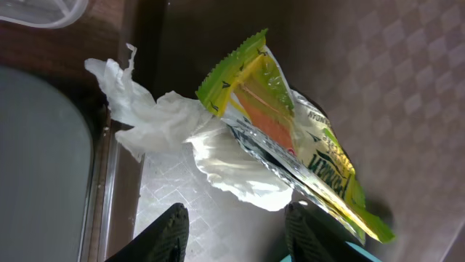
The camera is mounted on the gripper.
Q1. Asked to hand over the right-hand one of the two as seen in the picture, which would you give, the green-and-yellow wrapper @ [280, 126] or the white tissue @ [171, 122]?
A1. the green-and-yellow wrapper

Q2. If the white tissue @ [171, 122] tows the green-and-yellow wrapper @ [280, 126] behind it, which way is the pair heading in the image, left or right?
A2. left

